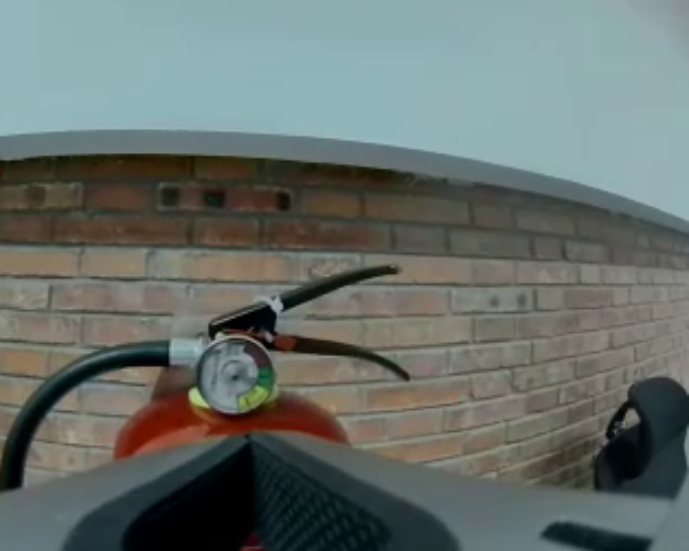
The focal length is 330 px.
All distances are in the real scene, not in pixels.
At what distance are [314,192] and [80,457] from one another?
2.066 feet

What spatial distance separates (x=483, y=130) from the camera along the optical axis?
0.529m

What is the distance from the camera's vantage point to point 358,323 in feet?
1.959

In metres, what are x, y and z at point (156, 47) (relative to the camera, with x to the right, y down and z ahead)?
(-0.234, -0.315, 0.344)

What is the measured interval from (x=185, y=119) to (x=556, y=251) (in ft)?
2.776

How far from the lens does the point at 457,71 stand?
513mm

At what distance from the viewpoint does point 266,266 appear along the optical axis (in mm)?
541

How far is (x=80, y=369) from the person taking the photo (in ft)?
0.412

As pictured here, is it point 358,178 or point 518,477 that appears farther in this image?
point 518,477

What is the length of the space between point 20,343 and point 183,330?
29.6cm

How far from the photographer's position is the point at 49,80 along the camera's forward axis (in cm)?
29.1

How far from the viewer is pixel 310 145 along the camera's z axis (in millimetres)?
458

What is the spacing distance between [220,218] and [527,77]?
633 millimetres

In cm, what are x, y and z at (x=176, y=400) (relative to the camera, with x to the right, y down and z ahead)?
(-8.3, 6.6, 14.9)

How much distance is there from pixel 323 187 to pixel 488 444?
64.7 cm

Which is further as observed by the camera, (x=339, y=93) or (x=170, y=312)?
(x=170, y=312)

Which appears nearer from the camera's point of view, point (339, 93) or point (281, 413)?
point (281, 413)

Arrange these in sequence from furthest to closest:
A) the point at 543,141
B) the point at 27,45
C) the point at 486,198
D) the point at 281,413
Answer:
the point at 486,198, the point at 543,141, the point at 27,45, the point at 281,413

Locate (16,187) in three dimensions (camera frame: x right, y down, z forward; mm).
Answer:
(-552, -158, 381)

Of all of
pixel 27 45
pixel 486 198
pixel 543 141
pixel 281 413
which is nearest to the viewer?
pixel 281 413

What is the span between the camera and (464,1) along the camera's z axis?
53.1 centimetres

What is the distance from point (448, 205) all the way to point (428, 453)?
0.493m

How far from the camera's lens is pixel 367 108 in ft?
1.485
